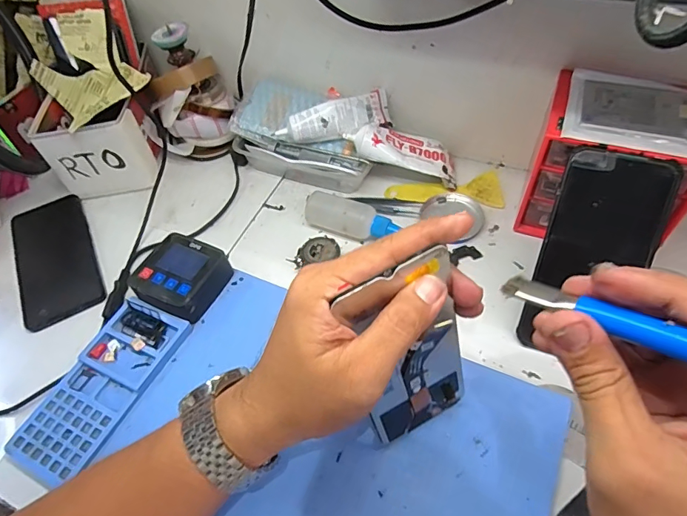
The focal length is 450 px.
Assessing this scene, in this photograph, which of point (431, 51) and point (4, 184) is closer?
point (431, 51)

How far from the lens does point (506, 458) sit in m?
0.319

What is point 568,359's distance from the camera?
0.192 meters

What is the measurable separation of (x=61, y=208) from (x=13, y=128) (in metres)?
0.113

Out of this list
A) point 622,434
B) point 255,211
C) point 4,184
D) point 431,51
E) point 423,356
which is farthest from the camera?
point 4,184

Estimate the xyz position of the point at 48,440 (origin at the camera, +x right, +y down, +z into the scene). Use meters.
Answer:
(-0.227, 0.140, 0.347)

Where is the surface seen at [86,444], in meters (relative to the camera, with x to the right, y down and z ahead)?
(-0.197, 0.143, 0.345)

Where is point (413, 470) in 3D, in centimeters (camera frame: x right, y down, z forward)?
(5.0, 15.1, 32.0)

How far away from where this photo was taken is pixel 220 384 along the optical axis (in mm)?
269

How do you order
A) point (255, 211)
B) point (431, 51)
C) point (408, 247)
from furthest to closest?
1. point (255, 211)
2. point (431, 51)
3. point (408, 247)

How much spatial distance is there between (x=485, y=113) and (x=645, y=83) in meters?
0.148

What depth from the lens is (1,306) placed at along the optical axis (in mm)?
445

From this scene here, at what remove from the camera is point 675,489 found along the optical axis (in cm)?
15.4

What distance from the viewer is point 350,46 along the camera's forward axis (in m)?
0.493

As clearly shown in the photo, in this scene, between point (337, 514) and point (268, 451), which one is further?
point (337, 514)

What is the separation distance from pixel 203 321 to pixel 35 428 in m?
0.148

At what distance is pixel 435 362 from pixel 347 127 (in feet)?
0.984

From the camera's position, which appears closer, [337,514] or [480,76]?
[337,514]

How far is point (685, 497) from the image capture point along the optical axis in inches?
6.03

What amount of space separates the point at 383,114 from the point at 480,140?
0.115 m

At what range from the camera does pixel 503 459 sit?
0.319 m

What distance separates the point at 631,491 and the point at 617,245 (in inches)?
9.24

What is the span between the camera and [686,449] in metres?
0.164
